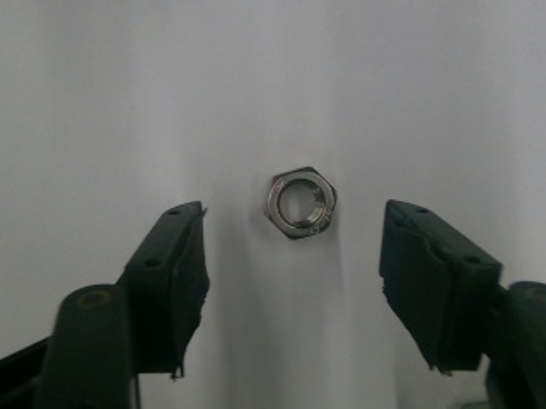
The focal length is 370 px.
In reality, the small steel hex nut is 22 mm wide.
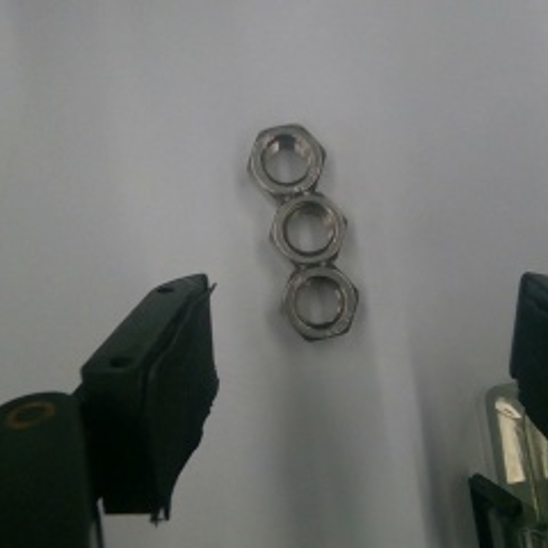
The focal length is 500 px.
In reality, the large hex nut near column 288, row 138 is 20 mm wide.
